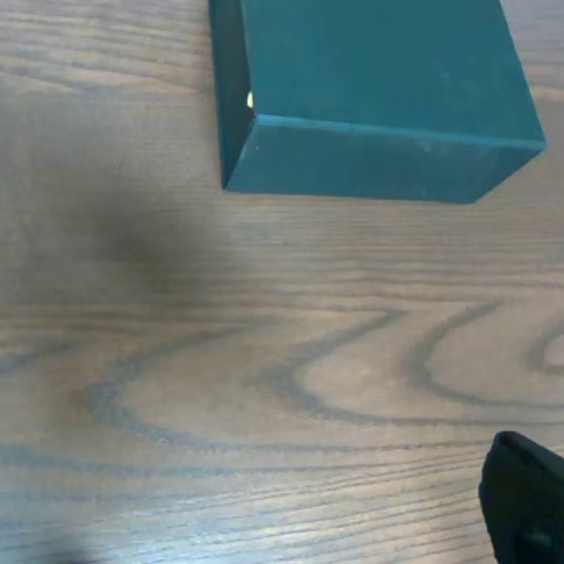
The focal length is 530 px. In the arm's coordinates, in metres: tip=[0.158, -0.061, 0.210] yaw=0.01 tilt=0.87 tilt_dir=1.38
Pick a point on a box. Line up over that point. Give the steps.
Box: at (377, 107)
Spot straight below the gripper: (138, 479)
Gap right in the image: about 0.121 m
Gap up in the image: about 0.208 m
Image right, in the arm's axes = (cos(yaw), sin(yaw)) = (cos(0.01), sin(0.01)) = (1.000, 0.010)
Image up, in the arm's axes = (-sin(yaw), cos(yaw)) = (-0.010, 1.000)
Move = gap right * image right + gap up * image up = 0.121 * (1.000, 0.010) + 0.208 * (-0.010, 1.000) = (0.119, 0.209) m
Goal = tip + move = (0.158, -0.061) + (0.119, 0.209) = (0.277, 0.148) m
Length of the move = sqrt(0.119^2 + 0.209^2) = 0.241 m
Already lined up (within 0.02 m)? 0.241 >= 0.02, so no
